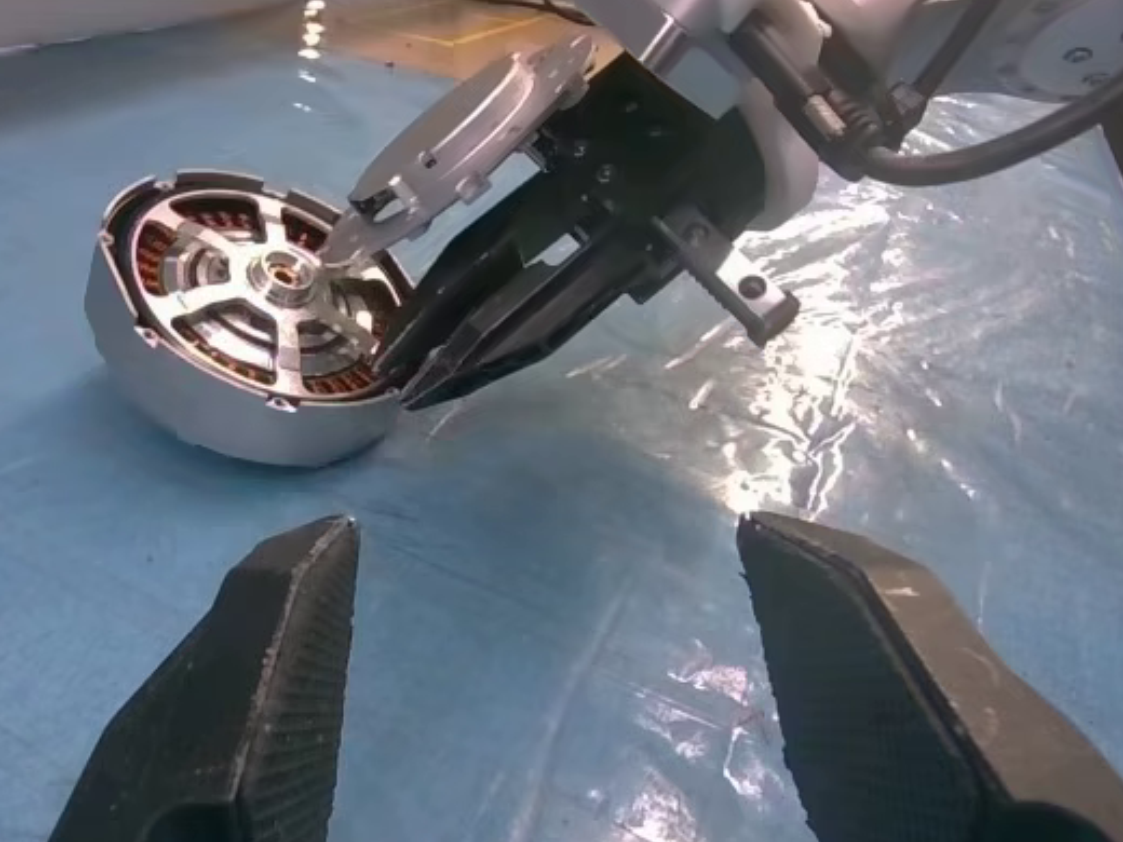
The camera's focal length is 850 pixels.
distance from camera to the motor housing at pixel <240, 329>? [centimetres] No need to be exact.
~22 cm.
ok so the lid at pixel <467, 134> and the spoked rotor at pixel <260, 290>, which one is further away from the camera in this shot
The spoked rotor.
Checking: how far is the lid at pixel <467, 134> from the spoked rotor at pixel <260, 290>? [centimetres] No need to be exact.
~7 cm.
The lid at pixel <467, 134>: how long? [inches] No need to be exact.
~3 in.
